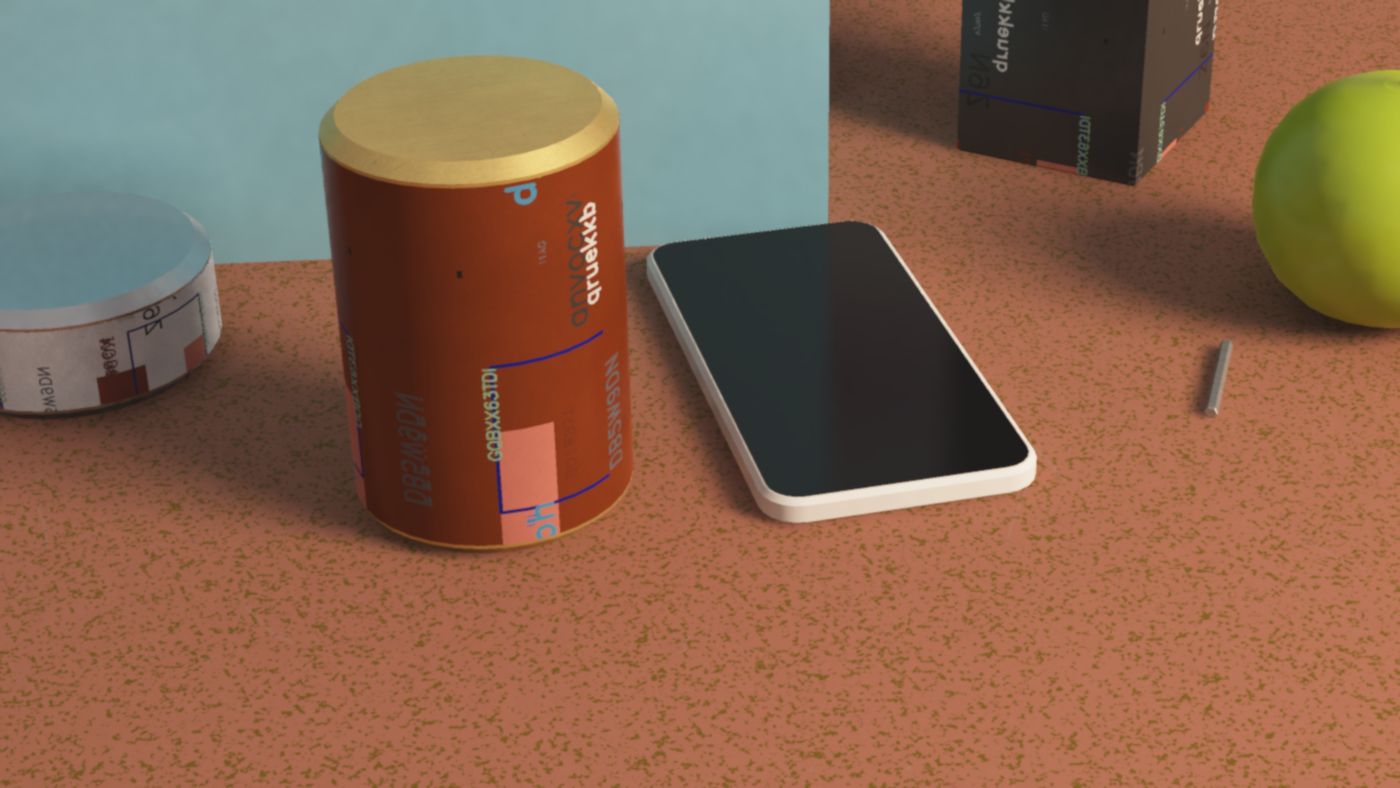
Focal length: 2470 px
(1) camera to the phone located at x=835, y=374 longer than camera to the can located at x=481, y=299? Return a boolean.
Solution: true
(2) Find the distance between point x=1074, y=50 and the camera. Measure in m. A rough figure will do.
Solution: Point x=1074, y=50 sits about 0.80 meters away.
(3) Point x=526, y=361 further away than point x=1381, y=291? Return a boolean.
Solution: false
